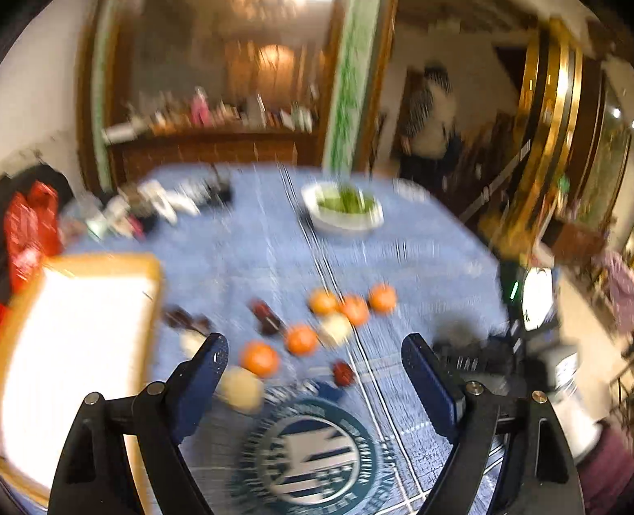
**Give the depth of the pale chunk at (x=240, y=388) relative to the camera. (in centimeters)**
Maybe 17.9 cm.

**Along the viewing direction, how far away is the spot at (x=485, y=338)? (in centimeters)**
I'd say 29.0 cm.

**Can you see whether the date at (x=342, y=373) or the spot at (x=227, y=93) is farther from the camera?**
Probably the spot at (x=227, y=93).

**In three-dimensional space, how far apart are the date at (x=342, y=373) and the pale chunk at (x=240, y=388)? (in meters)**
I'd say 0.101 m.

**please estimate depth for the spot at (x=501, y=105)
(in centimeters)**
About 237.0 cm from the camera.

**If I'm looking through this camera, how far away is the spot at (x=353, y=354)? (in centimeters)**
It's about 25.7 cm away.

